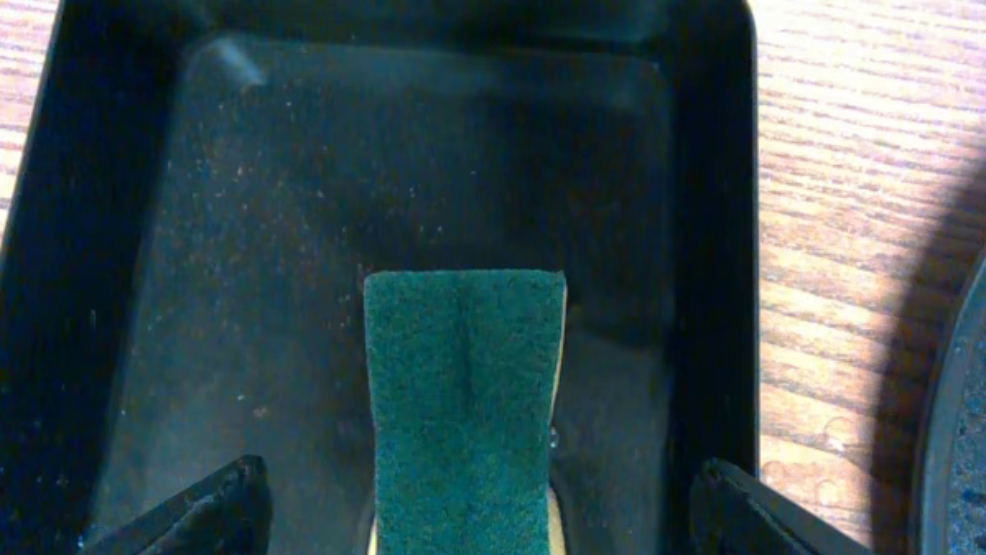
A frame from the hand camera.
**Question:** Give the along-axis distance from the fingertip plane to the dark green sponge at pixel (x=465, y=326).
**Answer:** roughly 55 millimetres

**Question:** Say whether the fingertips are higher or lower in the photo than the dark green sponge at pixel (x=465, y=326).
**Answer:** lower

